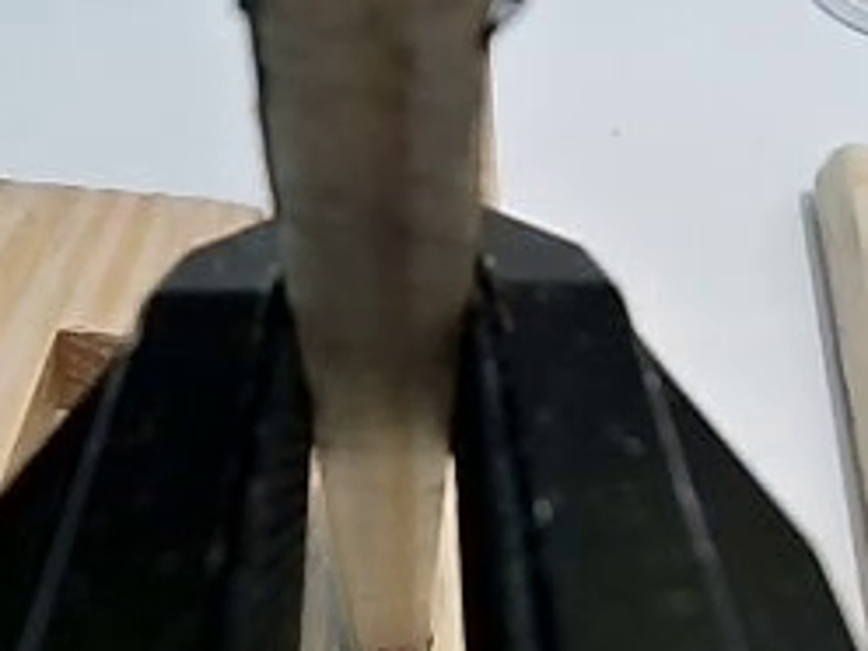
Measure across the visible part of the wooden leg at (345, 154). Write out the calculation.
Actual size ≈ 1.3 cm
Opposite edges: (267, 154), (481, 154)
Apparent size = 481 − 267 = 214 px
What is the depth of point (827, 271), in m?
0.226
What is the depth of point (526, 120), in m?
0.255
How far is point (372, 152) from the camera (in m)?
0.061
